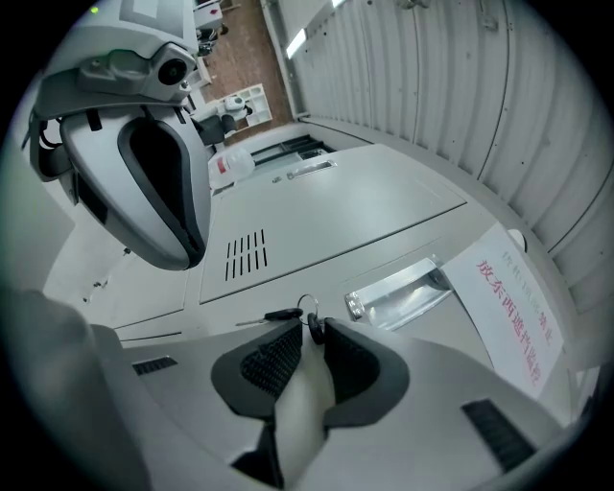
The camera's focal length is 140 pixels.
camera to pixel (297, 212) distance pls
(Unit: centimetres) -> 21.3 cm
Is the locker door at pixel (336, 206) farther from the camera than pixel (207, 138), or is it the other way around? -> pixel (207, 138)
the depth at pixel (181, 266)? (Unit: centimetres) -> 6.5 cm
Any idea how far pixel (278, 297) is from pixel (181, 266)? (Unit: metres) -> 0.093 m
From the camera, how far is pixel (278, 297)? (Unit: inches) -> 5.5 in
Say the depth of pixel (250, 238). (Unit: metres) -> 0.200 m
